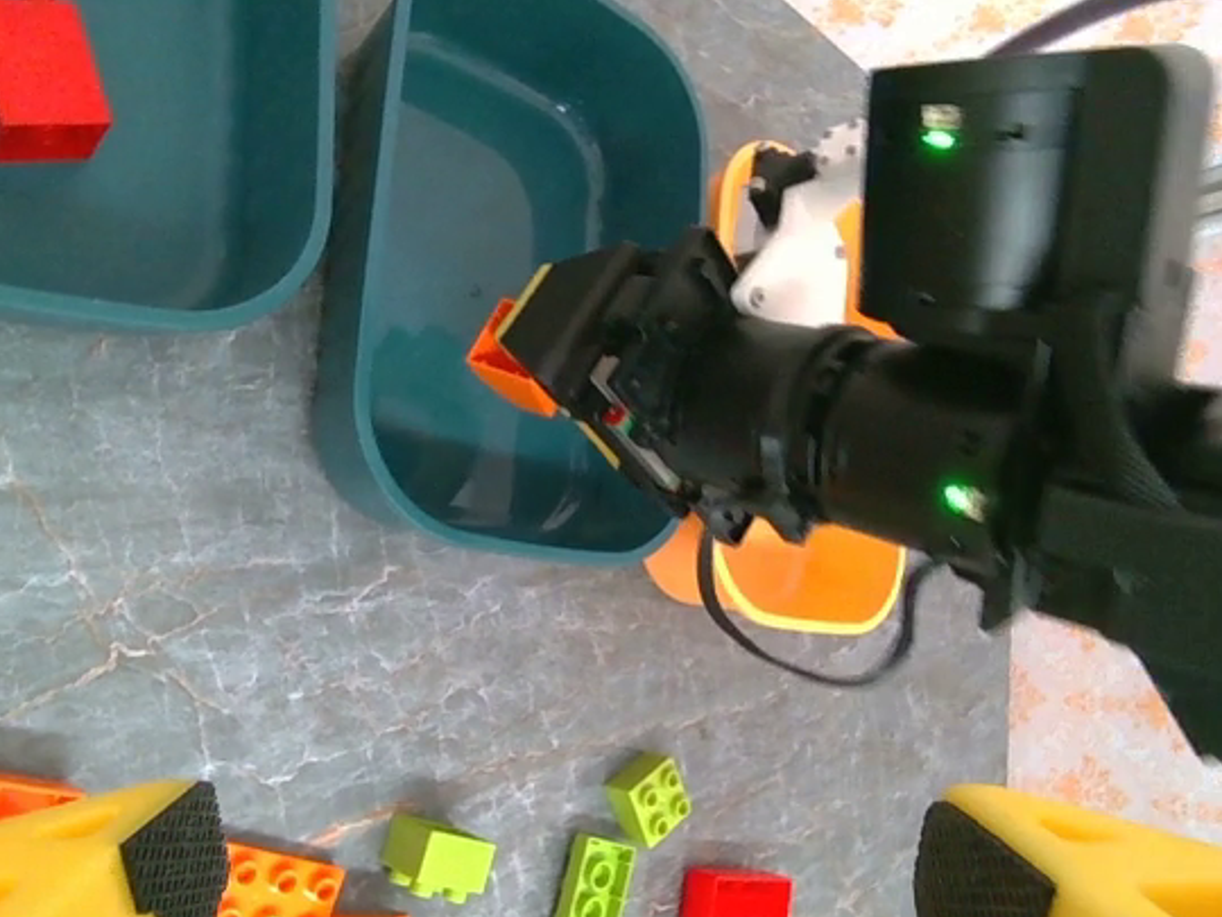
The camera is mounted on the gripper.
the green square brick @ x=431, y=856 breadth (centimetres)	2.8
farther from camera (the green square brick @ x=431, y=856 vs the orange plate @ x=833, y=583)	orange plate
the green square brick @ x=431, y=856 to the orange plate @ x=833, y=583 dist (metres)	0.283
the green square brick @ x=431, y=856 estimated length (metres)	0.043
